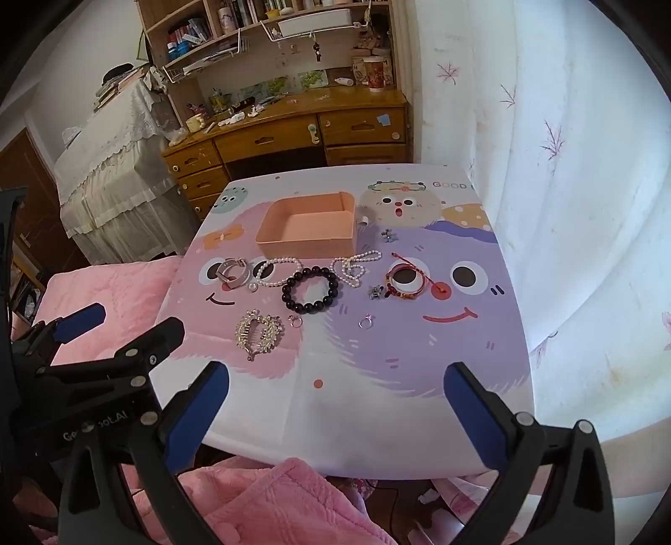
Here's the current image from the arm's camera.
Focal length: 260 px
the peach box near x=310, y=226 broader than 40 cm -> no
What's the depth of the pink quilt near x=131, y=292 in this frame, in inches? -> approx. 26.6 in
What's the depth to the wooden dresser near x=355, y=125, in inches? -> approx. 33.7 in
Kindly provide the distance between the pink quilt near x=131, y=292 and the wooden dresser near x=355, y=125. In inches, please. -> approx. 40.4 in
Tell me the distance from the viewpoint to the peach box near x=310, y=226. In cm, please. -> approx. 49.7 cm
